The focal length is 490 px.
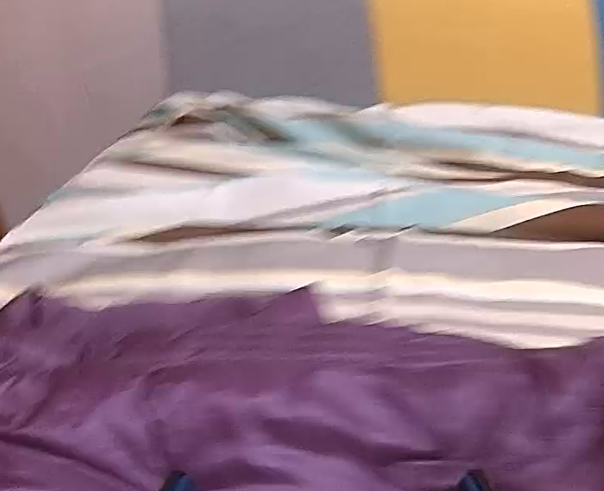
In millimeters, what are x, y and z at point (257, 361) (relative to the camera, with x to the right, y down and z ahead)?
(-14, 35, 146)

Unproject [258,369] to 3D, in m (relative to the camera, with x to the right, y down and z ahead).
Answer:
(-0.013, 0.036, 0.140)

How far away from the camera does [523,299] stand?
9.12 inches

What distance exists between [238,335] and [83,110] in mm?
1324

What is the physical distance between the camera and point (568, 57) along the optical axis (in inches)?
27.43

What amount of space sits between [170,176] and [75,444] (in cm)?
49.6

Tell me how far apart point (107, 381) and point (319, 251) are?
0.593 ft

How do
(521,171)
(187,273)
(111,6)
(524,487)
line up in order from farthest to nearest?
(111,6) → (521,171) → (187,273) → (524,487)

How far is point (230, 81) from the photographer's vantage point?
0.826 metres

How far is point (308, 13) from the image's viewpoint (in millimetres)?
771

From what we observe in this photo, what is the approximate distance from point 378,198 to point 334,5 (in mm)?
518

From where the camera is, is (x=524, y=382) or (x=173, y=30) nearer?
(x=524, y=382)

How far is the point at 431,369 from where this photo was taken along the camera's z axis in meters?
0.137

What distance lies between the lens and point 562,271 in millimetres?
248

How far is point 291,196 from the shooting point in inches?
17.46

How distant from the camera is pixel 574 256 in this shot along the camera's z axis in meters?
0.260

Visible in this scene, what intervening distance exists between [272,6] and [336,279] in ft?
2.230

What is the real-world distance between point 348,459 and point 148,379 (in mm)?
65

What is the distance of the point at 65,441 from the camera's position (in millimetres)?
130

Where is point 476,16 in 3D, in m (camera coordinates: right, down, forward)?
(0.276, -0.399, 0.713)

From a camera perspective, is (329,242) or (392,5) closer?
(329,242)

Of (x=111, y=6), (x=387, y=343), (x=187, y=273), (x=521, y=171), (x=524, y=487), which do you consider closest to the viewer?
(x=524, y=487)
